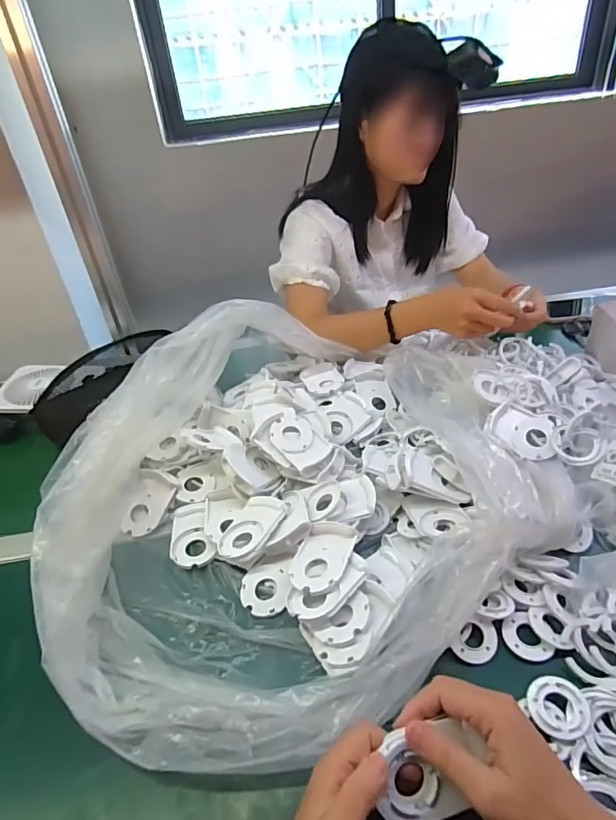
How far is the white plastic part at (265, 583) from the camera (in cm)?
49.3
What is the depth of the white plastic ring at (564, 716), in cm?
37.8
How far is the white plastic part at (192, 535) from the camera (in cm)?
55.0
